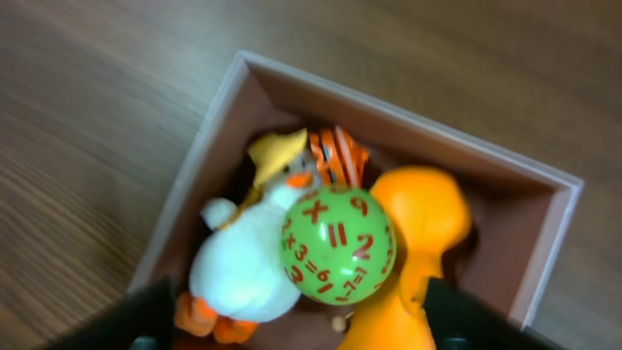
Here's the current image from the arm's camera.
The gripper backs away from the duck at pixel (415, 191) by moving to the left.
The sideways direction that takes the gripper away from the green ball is left.
